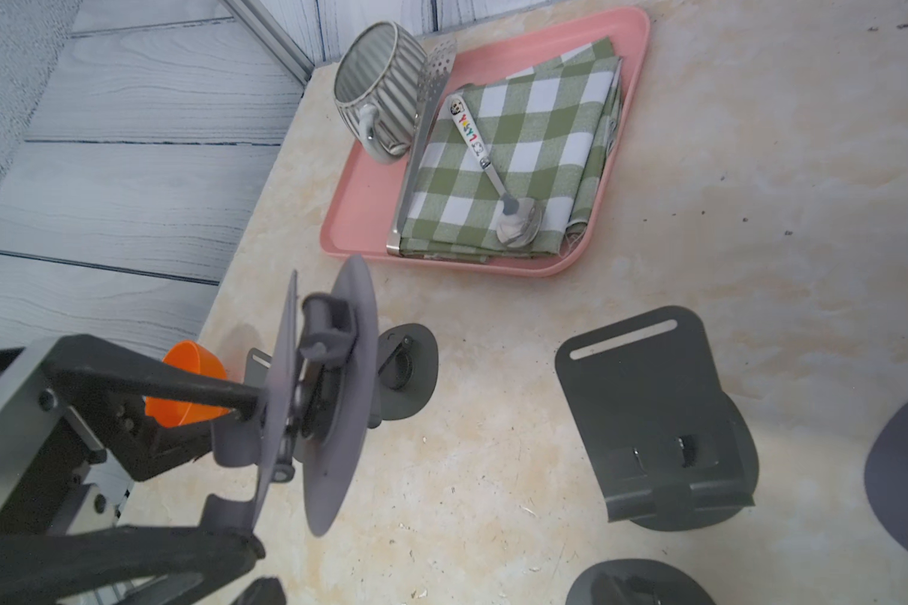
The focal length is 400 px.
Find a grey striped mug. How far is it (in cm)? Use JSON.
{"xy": [379, 87], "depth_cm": 36.0}
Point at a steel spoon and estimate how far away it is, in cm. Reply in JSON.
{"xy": [518, 220], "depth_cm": 30.3}
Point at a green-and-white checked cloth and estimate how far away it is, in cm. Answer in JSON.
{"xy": [518, 156], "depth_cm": 33.6}
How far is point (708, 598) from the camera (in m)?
0.205
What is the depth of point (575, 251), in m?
0.284
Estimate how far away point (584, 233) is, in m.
0.284
